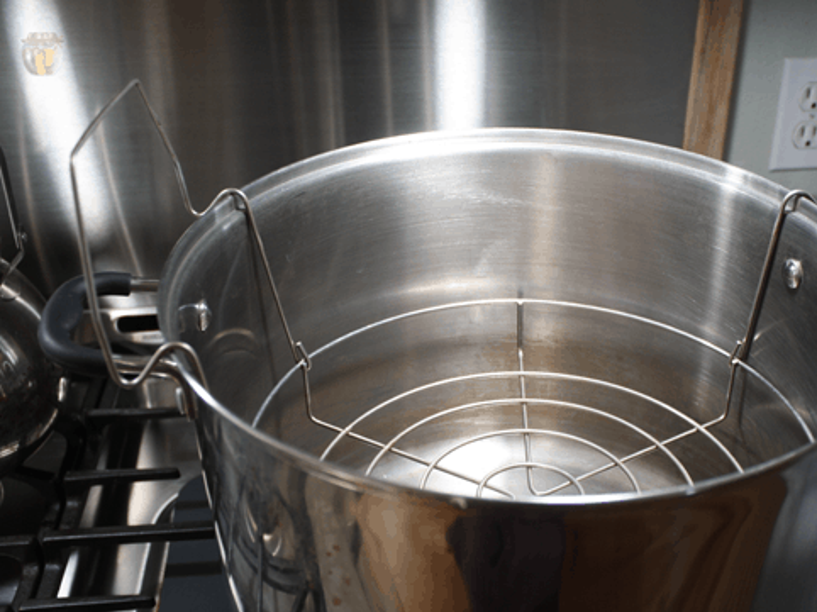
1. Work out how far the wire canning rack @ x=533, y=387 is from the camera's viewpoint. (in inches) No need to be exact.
It's 22 inches away.
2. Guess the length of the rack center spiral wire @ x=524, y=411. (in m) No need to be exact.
around 0.25 meters
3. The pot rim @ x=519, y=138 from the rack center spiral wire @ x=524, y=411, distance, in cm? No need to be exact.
I get 13 centimeters.
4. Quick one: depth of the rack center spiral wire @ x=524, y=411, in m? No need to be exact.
I'd estimate 0.55 meters.
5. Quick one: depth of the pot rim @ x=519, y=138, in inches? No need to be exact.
It's 20 inches away.
